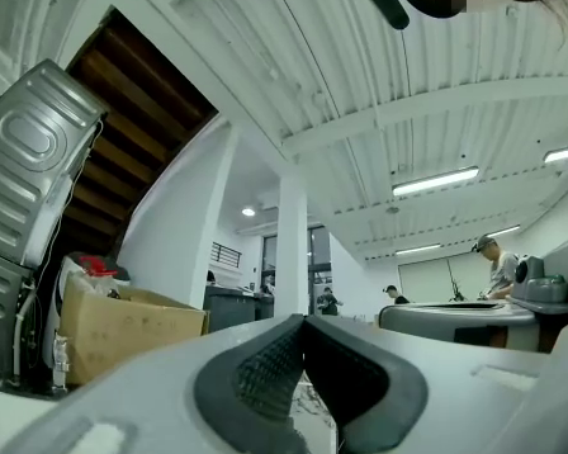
Which is nearest the camera out of the surface at (396, 222) and the surface at (464, 124)? Answer: the surface at (464, 124)
The surface at (303, 124) closer than 1 m to the lens? Answer: no
I want to know how far the surface at (460, 152) is from the camera. Answer: 1.80 m
i need the depth for the surface at (389, 61) Answer: 1.13 m
Find the distance between the surface at (439, 99) and the camera. Answer: 1.20 m
I want to know how far the surface at (254, 126) is from the camera. Answer: 1.59 m
Estimate the true distance between the surface at (460, 152) and the surface at (464, 124). Answer: 0.48 m
